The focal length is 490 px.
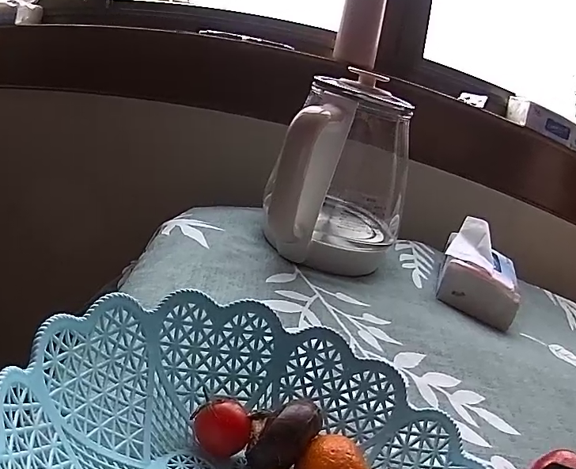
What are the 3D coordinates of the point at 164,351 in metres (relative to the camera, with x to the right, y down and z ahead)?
(-0.060, 0.057, 0.228)

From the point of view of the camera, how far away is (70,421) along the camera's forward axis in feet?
0.551

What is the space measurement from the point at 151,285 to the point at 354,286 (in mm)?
210

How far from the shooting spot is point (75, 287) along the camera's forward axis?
2.621 feet

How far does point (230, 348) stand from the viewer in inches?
9.84

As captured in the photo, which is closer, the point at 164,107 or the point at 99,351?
the point at 99,351

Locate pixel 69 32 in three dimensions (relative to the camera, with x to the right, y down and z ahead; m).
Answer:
(-0.324, -0.343, 0.683)

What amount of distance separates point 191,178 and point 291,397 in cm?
54.7

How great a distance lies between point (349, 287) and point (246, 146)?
0.345 metres

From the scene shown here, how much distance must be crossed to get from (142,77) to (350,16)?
331 mm

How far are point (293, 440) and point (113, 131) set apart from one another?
64.6cm

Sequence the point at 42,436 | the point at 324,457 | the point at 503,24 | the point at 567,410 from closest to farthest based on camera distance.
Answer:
the point at 42,436 < the point at 324,457 < the point at 567,410 < the point at 503,24

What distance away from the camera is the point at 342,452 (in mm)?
198

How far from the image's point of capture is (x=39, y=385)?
0.510 ft

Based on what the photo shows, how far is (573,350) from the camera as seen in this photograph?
1.645ft

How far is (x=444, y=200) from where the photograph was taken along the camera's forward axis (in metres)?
0.753

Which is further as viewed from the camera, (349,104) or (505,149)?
(505,149)

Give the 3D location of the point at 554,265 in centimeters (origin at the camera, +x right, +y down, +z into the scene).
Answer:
(47.5, 2.8, 77.3)

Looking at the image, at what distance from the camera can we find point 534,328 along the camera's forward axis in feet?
1.727

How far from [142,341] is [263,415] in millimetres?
70

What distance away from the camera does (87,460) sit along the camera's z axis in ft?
0.548

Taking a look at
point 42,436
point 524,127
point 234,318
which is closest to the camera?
point 42,436

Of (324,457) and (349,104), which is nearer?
(324,457)
